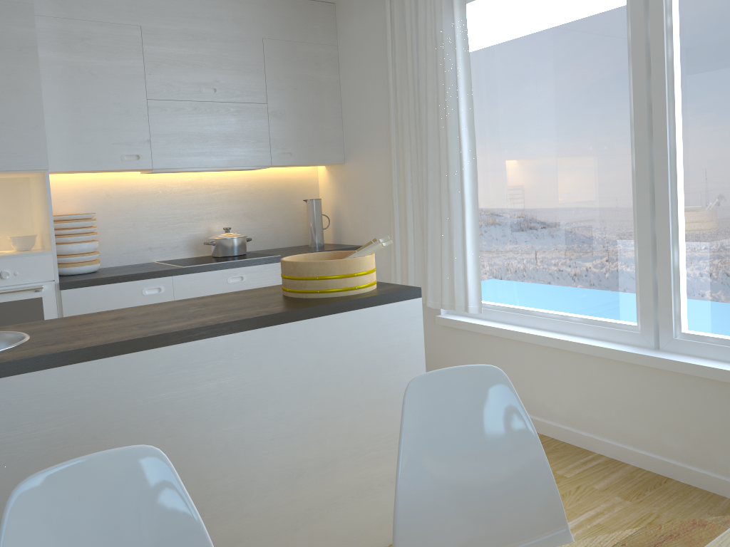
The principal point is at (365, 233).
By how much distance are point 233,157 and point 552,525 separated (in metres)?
3.18

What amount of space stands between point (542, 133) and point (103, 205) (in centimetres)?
272

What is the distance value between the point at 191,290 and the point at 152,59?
1415mm

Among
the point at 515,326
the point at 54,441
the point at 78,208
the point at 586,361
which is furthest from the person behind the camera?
the point at 78,208

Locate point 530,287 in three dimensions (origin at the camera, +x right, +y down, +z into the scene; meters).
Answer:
(0.90, 0.29, 3.43)

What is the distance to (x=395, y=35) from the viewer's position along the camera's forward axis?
12.9 ft

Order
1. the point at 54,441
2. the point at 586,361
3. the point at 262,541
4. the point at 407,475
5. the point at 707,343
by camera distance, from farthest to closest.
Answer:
the point at 586,361, the point at 707,343, the point at 262,541, the point at 54,441, the point at 407,475

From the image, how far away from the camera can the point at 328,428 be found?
2.21 meters

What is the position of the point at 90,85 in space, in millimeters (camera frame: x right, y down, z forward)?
(-1569, -849, 3602)

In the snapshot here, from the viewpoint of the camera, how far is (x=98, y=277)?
11.5 feet

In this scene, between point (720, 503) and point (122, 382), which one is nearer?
point (122, 382)

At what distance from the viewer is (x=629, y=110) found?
2.88 metres

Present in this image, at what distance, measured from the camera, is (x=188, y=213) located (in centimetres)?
435

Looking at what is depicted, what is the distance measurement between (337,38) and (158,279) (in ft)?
7.07

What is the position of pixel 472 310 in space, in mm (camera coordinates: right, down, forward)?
(603, 434, 3548)

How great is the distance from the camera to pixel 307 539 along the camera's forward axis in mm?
2166

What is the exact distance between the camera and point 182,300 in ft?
8.16

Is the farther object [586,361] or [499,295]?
[499,295]

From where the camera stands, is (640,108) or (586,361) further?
(586,361)

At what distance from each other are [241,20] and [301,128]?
2.64ft

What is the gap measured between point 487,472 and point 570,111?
7.05ft

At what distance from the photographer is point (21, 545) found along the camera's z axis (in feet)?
3.33

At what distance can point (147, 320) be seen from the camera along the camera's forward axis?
2.10 metres
